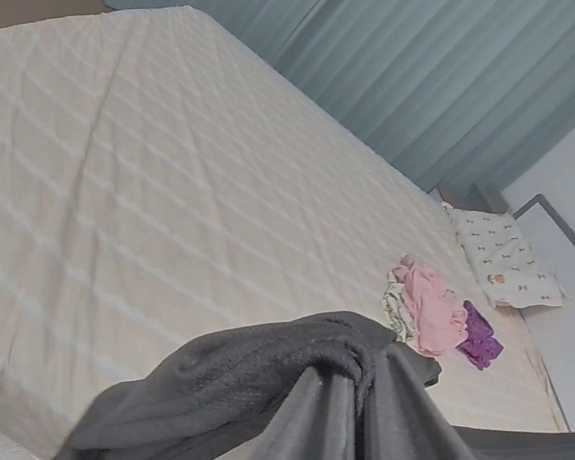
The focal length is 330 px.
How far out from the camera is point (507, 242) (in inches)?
54.75

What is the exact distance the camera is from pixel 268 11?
151.5 cm

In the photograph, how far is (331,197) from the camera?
0.964 meters

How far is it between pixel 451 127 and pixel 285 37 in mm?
1090

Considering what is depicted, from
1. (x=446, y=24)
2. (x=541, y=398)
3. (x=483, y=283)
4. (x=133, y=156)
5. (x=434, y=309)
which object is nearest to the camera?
(x=133, y=156)

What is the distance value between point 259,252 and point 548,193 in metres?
1.748

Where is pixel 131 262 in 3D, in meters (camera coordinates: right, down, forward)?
(-0.226, 0.051, 0.467)

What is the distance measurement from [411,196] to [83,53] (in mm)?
1346

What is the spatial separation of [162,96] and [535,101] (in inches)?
76.59

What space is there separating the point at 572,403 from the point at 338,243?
1.096 m

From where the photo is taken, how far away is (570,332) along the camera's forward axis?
100.9cm

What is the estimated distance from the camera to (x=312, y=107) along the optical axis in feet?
4.582

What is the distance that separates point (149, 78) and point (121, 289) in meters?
0.569

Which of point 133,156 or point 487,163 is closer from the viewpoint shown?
point 133,156

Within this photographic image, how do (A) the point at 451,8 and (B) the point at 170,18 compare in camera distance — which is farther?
(A) the point at 451,8

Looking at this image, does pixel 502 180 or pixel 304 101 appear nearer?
pixel 304 101

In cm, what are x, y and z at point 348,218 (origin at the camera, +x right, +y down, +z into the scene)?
(17.6, -3.3, 94.5)

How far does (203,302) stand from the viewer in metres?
0.503

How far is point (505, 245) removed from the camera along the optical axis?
1.370m

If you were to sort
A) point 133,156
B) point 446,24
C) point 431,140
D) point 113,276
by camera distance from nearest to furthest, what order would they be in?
point 113,276, point 133,156, point 446,24, point 431,140

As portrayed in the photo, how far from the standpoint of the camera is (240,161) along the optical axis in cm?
78.8

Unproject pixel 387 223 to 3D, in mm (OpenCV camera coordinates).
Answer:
(341, -17, 1086)

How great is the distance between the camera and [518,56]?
1.347 meters
